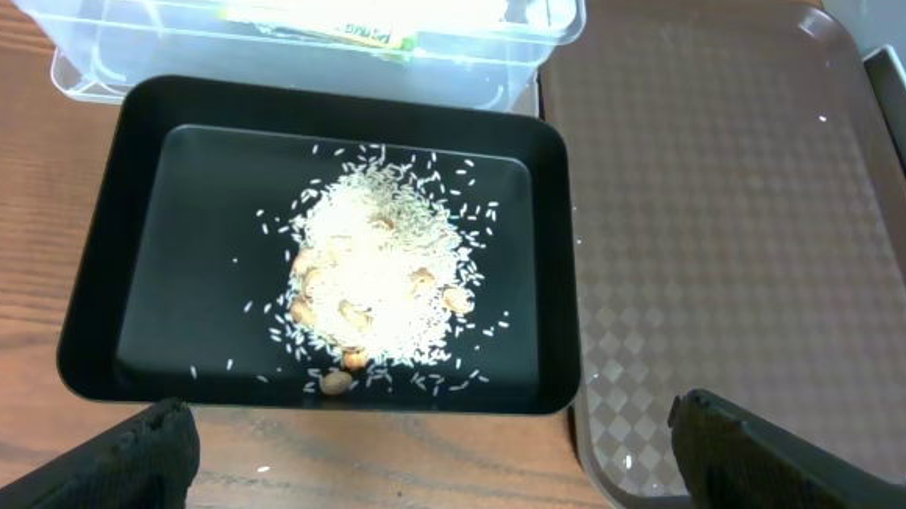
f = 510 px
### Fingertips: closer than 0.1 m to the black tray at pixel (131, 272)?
No

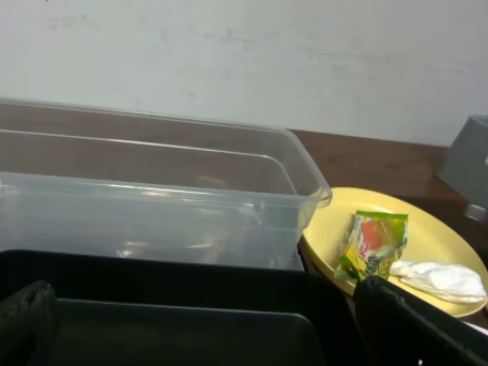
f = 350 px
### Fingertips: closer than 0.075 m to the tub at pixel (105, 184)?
No

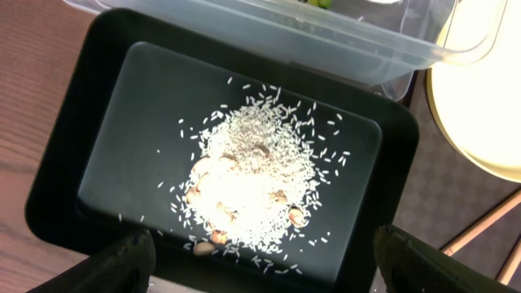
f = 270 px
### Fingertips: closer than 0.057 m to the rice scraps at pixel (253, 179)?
No

